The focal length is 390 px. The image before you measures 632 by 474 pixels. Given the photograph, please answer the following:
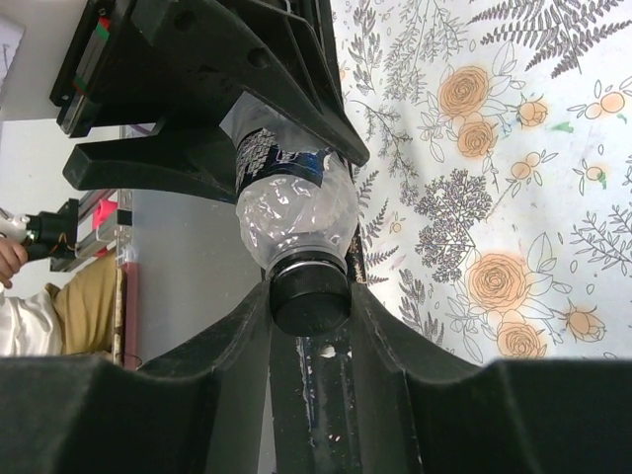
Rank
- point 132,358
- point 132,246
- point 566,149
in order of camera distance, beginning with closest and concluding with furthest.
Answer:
point 566,149, point 132,358, point 132,246

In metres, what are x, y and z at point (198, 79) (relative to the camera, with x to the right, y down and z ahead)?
(-0.056, -0.077, 0.184)

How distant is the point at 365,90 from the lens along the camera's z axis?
14.34 inches

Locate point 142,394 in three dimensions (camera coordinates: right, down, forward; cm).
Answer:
(-1.5, 1.3, 3.3)

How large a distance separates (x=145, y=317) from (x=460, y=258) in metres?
0.546

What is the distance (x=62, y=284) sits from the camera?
3.453 feet

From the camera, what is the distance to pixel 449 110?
30.2 cm

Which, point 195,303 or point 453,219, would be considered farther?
point 195,303

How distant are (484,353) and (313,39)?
0.223 m

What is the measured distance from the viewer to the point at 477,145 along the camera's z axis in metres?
0.283

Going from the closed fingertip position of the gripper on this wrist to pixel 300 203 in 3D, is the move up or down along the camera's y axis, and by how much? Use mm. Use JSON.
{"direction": "up", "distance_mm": 34}

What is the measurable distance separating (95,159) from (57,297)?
100.4 cm

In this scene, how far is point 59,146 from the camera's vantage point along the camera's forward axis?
6.648ft

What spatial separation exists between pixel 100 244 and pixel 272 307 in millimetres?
843

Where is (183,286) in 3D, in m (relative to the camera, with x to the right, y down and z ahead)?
(-0.195, 0.067, 0.567)

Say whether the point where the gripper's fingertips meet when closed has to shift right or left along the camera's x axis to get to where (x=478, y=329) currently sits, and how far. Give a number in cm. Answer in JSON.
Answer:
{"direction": "right", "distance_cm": 11.4}

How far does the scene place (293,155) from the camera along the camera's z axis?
16.4 cm

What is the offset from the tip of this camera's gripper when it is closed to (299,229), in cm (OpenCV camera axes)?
(-0.5, -2.4, 0.3)

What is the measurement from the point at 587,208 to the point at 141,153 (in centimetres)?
25.1

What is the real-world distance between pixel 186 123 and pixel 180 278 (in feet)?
1.348

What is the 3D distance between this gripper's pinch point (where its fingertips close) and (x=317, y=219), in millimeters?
28

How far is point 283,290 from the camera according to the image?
137mm

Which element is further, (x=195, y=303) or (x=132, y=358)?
(x=132, y=358)

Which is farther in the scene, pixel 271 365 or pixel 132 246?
pixel 132 246

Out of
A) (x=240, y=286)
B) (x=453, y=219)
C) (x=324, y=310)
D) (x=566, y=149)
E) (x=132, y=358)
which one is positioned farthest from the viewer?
(x=132, y=358)

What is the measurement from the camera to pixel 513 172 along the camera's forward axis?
263 mm

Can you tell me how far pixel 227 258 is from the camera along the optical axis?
1.620 feet
